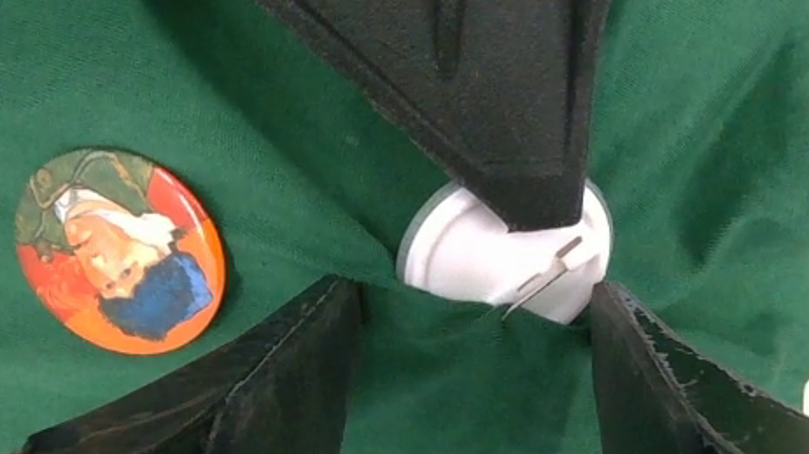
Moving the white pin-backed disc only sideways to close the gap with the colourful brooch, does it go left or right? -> left
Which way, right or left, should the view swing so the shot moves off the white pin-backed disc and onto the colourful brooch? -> left
